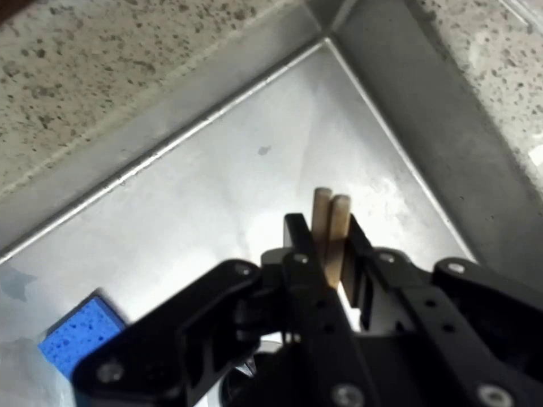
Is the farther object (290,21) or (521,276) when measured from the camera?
(521,276)

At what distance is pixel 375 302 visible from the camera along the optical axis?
12.2 cm

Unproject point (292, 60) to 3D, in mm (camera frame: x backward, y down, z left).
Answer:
(-411, -141, -21)

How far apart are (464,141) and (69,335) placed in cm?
39.1

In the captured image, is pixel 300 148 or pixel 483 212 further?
pixel 300 148

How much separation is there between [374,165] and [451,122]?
11.2cm

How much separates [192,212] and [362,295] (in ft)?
0.976

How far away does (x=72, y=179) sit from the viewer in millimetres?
312

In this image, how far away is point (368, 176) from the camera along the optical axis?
42.1 cm

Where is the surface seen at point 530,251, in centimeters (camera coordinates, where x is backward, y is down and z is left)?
(-32.5, 3.7, -19.5)

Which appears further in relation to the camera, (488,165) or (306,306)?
(488,165)

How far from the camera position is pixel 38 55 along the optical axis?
0.246m

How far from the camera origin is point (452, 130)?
31.9cm

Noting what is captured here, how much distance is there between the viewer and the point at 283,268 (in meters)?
0.125

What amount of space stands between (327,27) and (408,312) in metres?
0.352

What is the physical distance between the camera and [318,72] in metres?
0.415

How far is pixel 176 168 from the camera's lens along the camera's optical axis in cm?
40.8
